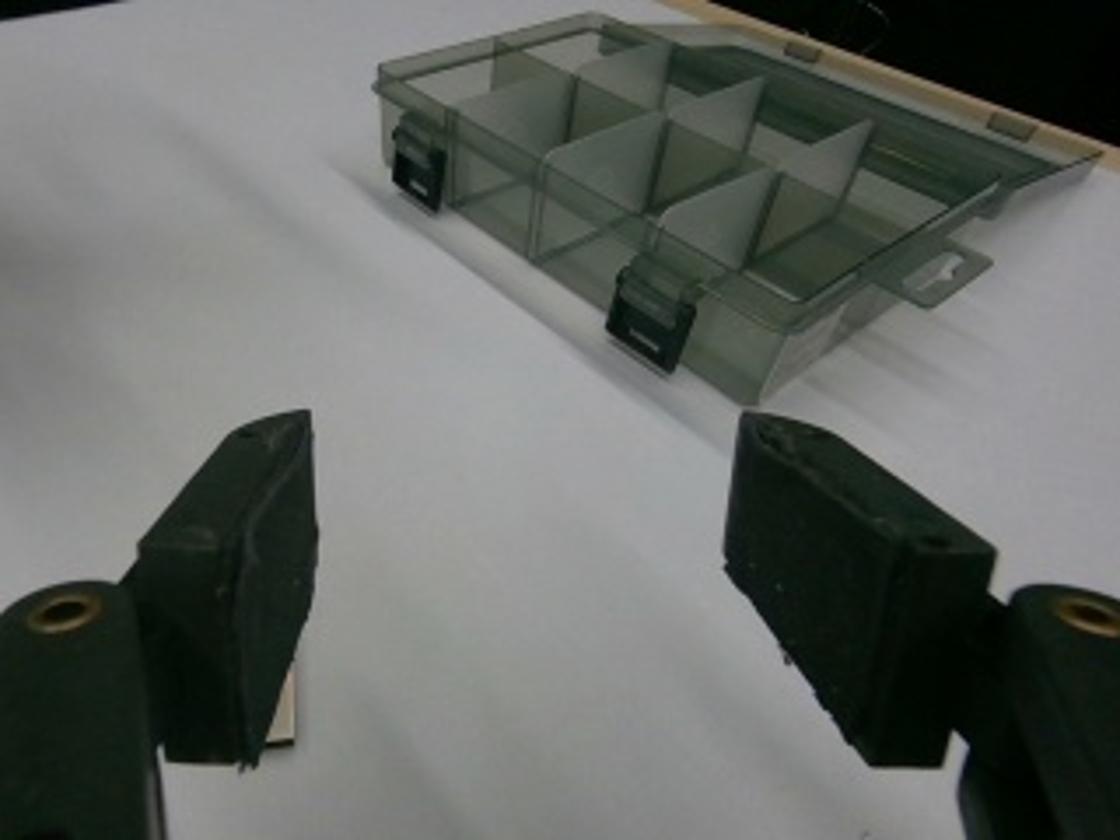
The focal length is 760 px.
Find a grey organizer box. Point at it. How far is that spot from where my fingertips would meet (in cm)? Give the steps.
Where the fingertips would meet: at (517, 463), depth ≈ 11.2 cm
Grey organizer box: at (729, 187), depth ≈ 24.0 cm
Forward = object depth - fingertip depth = 24.0 - 11.2 = 12.8 cm
Right of the fingertips ≈ 7.7 cm
Down from the fingertips ≈ -8.0 cm
Straight-line distance = √(forward² + right² + down²) = √(12.8² + 7.7² + (-8.0)²) = 16.9 cm
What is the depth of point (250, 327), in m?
0.248
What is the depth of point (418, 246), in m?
0.286
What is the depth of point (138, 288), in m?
0.260
